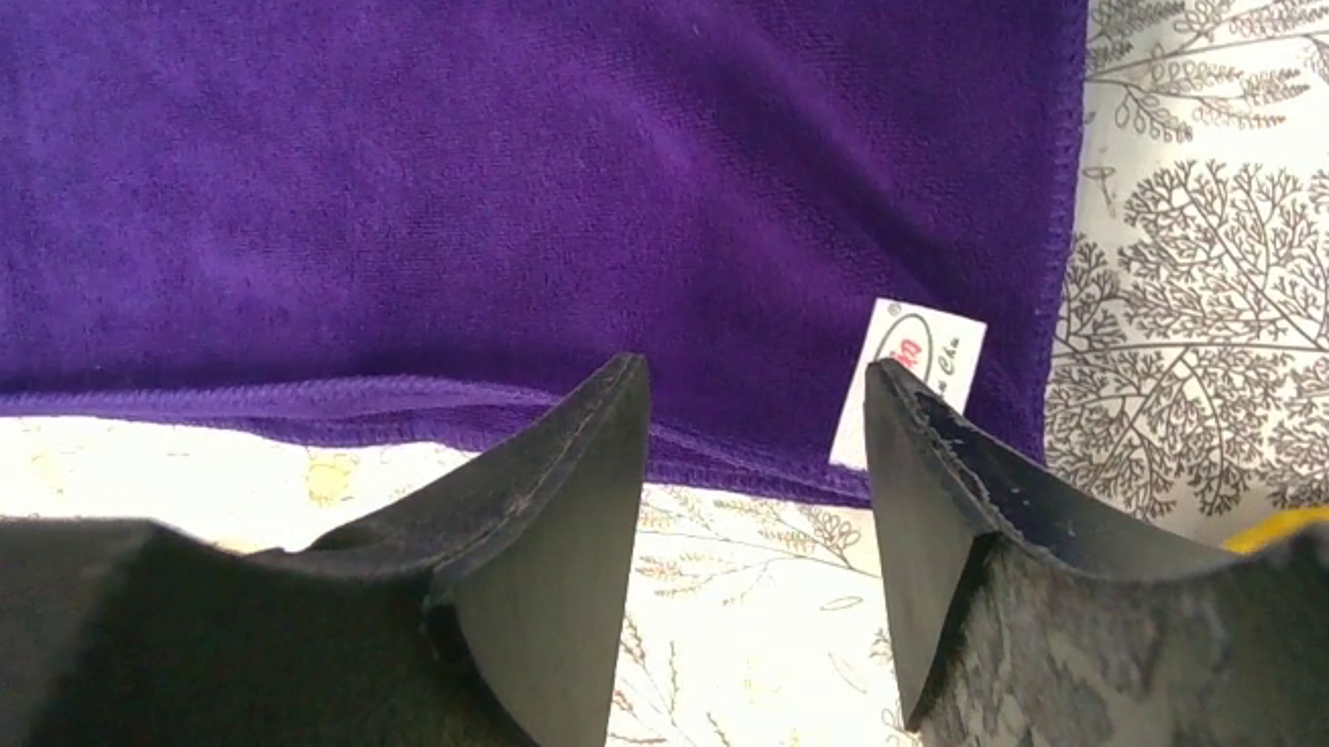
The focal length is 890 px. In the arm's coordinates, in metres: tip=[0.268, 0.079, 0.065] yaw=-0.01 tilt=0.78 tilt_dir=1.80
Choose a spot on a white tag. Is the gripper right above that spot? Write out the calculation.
White tag: pixel (914, 334)
Going straight down, the gripper lands at: (809, 315)
Gap right in the picture ≈ 0.024 m
Gap up in the picture ≈ -0.003 m
Picture right, in the arm's axes = (cos(yaw), sin(yaw)) = (cos(-0.01), sin(-0.01)) = (1.000, -0.010)
Picture up, in the arm's axes = (-sin(yaw), cos(yaw)) = (0.010, 1.000)
Move = gap right × picture right + gap up × picture up = 0.024 × (1.000, -0.010) + (-0.003) × (0.010, 1.000) = (0.024, -0.003) m
Goal = tip + move = (0.268, 0.079) + (0.024, -0.003) = (0.292, 0.076) m
Length of the move = √(0.024² + (-0.003)²) = 0.024 m
Lined up (within 0.02 m)? 0.024 ≥ 0.02, so no
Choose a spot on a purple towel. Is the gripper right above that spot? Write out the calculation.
Purple towel: pixel (371, 147)
Going straight down, the gripper lands at: (809, 315)
Gap right in the picture ≈ -0.113 m
Gap up in the picture ≈ 0.039 m
Picture right, in the arm's axes = (cos(yaw), sin(yaw)) = (cos(-0.01), sin(-0.01)) = (1.000, -0.010)
Picture up, in the arm's axes = (-sin(yaw), cos(yaw)) = (0.010, 1.000)
Move = gap right × picture right + gap up × picture up = -0.113 × (1.000, -0.010) + 0.039 × (0.010, 1.000) = (-0.113, 0.040) m
Goal = tip + move = (0.268, 0.079) + (-0.113, 0.040) = (0.155, 0.119) m
Length of the move = √((-0.113)² + 0.040²) = 0.120 m
Lined up (within 0.02 m)? 0.120 ≥ 0.02, so no
